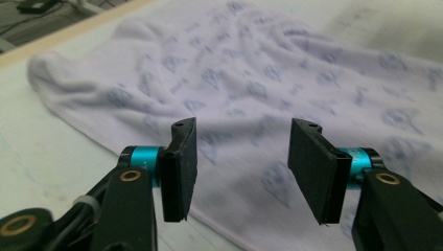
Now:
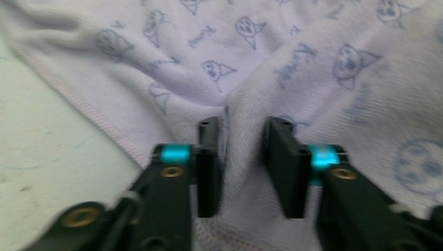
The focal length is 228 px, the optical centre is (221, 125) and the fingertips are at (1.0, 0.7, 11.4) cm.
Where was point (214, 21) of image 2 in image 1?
[187, 75]
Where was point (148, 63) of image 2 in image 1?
[143, 104]
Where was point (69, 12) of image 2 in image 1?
[89, 80]
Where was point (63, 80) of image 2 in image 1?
[85, 124]
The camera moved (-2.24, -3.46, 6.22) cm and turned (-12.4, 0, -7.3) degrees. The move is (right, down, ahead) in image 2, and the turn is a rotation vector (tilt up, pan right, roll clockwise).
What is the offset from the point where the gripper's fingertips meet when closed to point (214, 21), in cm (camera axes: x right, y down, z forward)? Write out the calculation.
Match in image 1: (187, 75)
Lens distortion: small
Corrected for the turn = (187, 75) rotated by (12.4, 0, 7.3) degrees = (195, 16)
Parallax in x = 195 − 214 = -19 px
Pixels from centre = 195 − 221 = -26 px
Depth = (focal length × move right − pixels from centre × move ahead) / parallax = (228 × (-2.24) − (-26) × 6.22) / (-19) = (-510.72 − (-161.72)) / (-19) = -349 / (-19) = 18.4 cm
Right of the camera = (x − centre x) × depth / focal length = (214 − 221) × 18.4 / 228 = -0.6 cm
Down from the camera = (y − centre y) × depth / focal length = (21 − 125) × 18.4 / 228 = -8.4 cm
Offset = (right, down, depth) − fingertips = (-0.6, -8.4, 18.4) − (1.0, 0.7, 11.4) = (-1.6, -9.1, 7.0) cm
Would closing now pinch that exact spot? no
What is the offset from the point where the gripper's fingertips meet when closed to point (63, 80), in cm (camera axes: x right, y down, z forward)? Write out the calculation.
Match in image 1: (85, 124)
Lens distortion: small
Corrected for the turn = (85, 124) rotated by (12.4, 0, 7.3) degrees = (85, 56)
Parallax in y = 56 − 80 = -24 px
Pixels from centre = 56 − 125 = -69 px
Depth = (focal length × move down − pixels from centre × move ahead) / parallax = (228 × (-3.46) − (-69) × 6.22) / (-24) = (-788.88 − (-429.18)) / (-24) = -359.7 / (-24) = 15.0 cm
Right of the camera ≈ -10.6 cm
Down from the camera ≈ -3.0 cm
Offset = (right, down, depth) − fingertips = (-10.6, -3.0, 15.0) − (1.0, 0.7, 11.4) = (-11.6, -3.7, 3.6) cm
Would closing now pinch that exact spot? no
